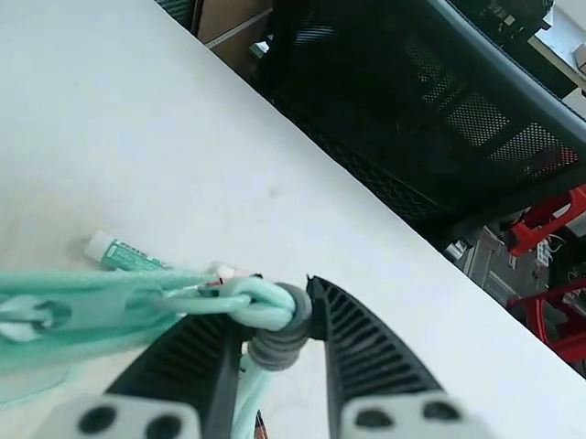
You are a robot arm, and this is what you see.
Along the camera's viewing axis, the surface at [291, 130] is 0.48 m out.
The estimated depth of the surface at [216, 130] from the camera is 0.42 m.
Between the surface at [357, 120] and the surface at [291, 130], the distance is 0.15 m.
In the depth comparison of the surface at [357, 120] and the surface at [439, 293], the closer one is the surface at [439, 293].
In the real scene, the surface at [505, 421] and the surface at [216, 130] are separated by 0.41 m, point to point.
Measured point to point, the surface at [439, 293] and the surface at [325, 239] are 0.15 m apart.
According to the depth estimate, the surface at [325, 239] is 0.42 m from the camera.
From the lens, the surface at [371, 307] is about 0.40 m away.
